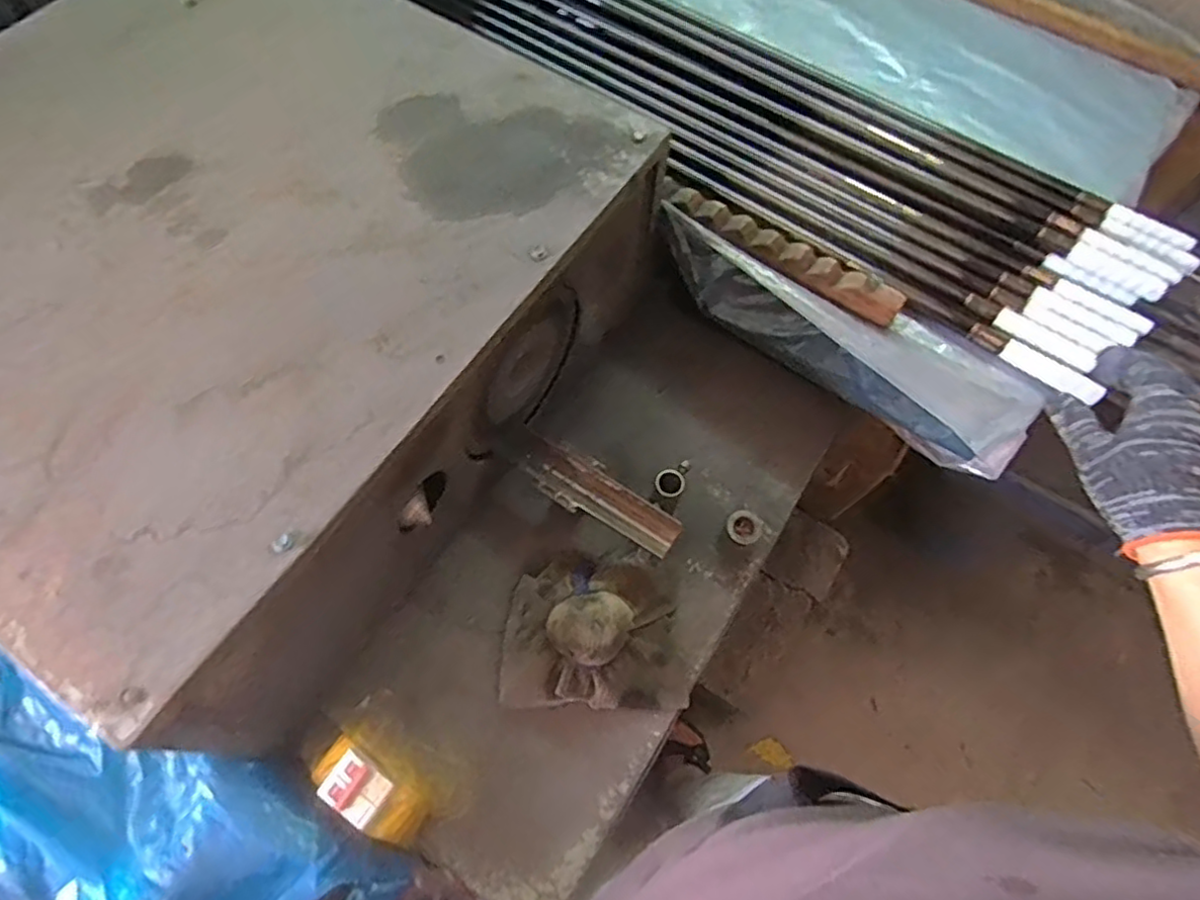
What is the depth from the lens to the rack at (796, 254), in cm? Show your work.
Opposite edges: (663, 194), (899, 312)
Physical size across the view ≈ 24.4 cm
Size in the image = √((899 − 663)² + (312 − 194)²) = 264 px
Focal length ≈ 650 px
Distance = focal length × physical size ÷ size in the image = 650 × 24.4 ÷ 264 = 60.1 cm
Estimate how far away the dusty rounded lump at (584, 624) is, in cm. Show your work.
Opposite edges: (544, 627), (633, 627)
Physical size across the view ≈ 7.5 cm
Size in the image = 633 − 544 = 89 px
Distance = focal length × physical size ÷ size in the image = 650 × 7.5 ÷ 89 = 54.8 cm
